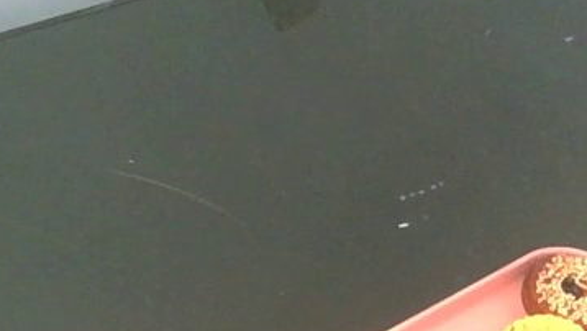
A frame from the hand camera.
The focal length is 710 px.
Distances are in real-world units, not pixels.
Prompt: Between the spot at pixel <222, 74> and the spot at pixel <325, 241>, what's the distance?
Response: 157mm

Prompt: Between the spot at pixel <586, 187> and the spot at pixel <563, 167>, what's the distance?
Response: 19mm

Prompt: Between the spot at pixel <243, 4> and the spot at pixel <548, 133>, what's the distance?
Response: 239mm

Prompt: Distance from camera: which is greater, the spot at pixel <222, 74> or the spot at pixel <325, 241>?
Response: the spot at pixel <222, 74>

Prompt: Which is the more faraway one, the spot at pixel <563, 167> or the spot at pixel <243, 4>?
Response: the spot at pixel <243, 4>

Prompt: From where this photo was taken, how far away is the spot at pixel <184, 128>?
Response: 445mm

